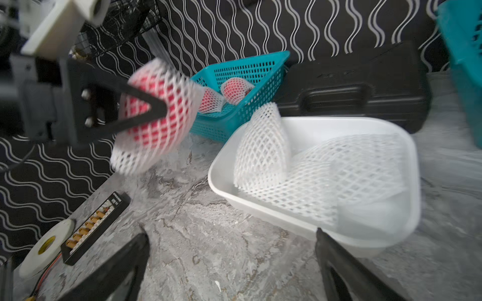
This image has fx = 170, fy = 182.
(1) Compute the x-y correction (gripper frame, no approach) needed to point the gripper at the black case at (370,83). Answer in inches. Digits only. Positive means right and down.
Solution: [8.5, -2.1]
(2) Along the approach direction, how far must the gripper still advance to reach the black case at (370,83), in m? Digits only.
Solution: 0.222
